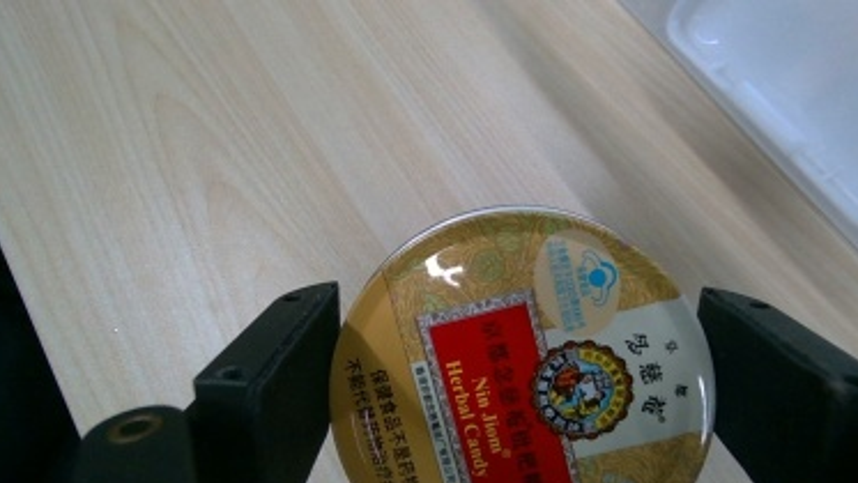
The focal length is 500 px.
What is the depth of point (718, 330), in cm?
8.5
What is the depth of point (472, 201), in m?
0.165
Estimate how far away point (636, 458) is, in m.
0.074
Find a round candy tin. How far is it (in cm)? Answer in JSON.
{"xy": [523, 376], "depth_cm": 7.5}
